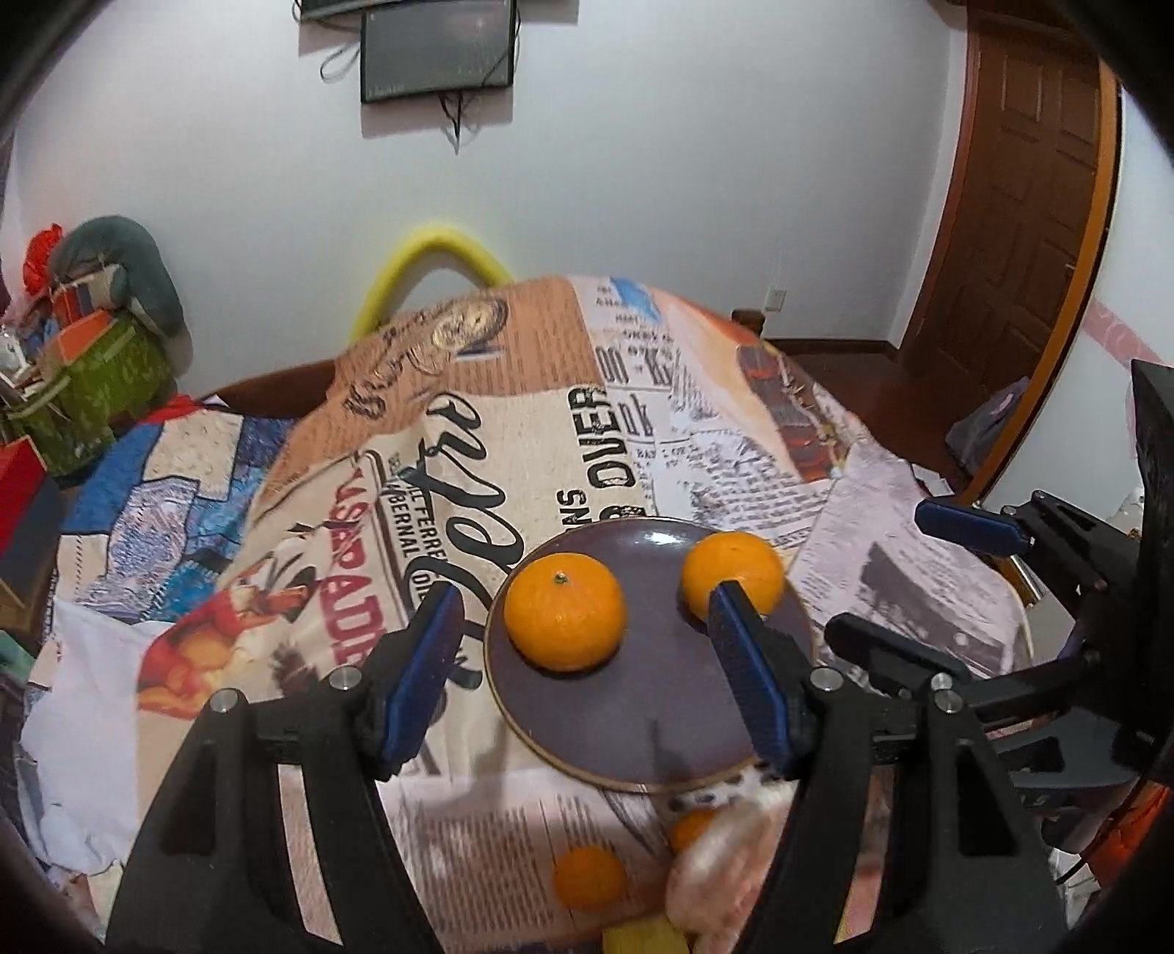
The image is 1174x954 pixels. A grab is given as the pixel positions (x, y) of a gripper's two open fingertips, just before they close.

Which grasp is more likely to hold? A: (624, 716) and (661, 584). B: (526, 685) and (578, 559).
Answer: B

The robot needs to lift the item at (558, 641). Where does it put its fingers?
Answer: [[487, 612], [638, 628]]

